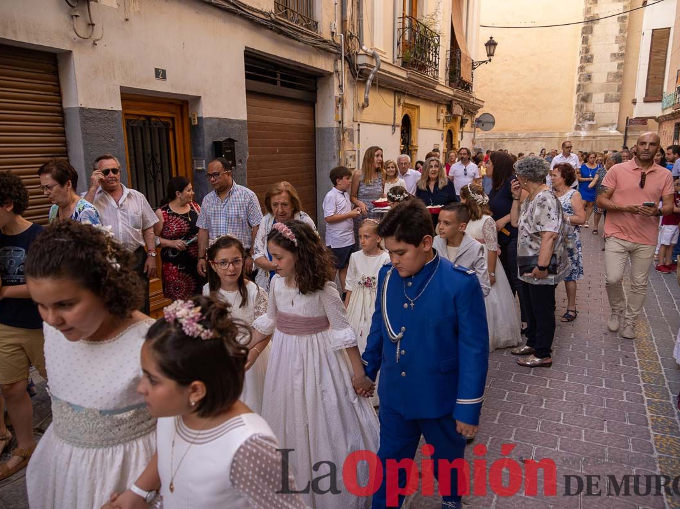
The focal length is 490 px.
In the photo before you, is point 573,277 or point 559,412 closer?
point 559,412

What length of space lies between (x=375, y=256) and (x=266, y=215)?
1231mm

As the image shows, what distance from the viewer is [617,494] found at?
2966mm

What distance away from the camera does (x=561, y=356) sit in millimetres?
4995

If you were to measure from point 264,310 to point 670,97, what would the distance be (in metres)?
20.2

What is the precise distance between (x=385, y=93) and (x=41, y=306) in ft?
37.5

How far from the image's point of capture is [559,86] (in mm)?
25492

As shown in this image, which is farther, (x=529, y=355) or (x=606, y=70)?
(x=606, y=70)

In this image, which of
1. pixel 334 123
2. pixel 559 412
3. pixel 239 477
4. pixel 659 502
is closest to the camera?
pixel 239 477

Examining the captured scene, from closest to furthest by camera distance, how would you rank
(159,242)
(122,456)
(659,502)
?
(122,456) → (659,502) → (159,242)

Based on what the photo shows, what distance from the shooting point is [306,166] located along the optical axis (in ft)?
32.2

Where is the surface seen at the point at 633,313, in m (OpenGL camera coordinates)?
(3.30, -0.67, -5.43)

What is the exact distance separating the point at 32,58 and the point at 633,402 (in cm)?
608

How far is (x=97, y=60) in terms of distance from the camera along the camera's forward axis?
15.8 feet

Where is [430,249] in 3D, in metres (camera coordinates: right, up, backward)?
(0.46, 0.02, -2.48)

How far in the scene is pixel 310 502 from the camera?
2.77m

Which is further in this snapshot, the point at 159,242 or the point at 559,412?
the point at 159,242

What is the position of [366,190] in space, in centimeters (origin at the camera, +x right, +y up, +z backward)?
(39, 95, -715)

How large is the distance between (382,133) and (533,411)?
9.35 m

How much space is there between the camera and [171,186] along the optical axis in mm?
4931

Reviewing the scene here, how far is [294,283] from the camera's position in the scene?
2.96 meters

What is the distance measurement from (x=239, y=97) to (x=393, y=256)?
531 cm

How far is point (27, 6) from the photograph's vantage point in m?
4.16
